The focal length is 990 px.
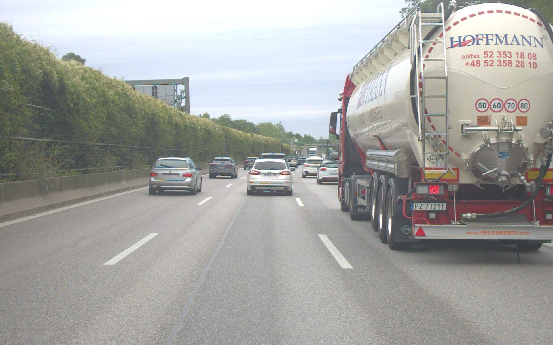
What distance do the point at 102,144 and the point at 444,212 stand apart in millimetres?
26494

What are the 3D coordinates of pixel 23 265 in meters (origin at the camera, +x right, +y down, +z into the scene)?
(-3.43, 1.32, 13.49)

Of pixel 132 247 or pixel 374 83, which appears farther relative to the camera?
pixel 374 83

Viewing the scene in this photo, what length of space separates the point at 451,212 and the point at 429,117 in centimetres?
133

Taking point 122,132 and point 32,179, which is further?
point 122,132

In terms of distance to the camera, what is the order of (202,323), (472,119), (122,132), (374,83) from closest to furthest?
(202,323)
(472,119)
(374,83)
(122,132)

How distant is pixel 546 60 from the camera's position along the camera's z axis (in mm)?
12760

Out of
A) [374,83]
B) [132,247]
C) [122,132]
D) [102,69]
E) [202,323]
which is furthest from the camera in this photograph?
[122,132]

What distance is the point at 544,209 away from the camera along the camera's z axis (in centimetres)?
1348

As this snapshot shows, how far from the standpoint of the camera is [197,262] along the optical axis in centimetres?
1413

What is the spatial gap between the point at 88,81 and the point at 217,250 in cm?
1988

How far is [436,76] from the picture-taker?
13085 millimetres

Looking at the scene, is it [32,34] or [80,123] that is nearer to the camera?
[32,34]

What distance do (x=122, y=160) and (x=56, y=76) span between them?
11.1 meters

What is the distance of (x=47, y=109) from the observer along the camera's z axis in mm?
30976

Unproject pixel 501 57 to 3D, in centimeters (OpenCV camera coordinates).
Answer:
(294, -144, 1278)

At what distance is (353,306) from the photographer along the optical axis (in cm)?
1013

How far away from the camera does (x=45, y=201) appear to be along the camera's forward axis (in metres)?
26.7

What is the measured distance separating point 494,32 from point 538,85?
2.94 ft

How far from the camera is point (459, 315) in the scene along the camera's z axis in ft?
31.2

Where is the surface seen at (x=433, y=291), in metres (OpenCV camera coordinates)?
(1.80, 1.38, 11.19)

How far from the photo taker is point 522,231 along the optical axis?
13145 mm

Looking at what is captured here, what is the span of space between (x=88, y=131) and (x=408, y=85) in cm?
2264
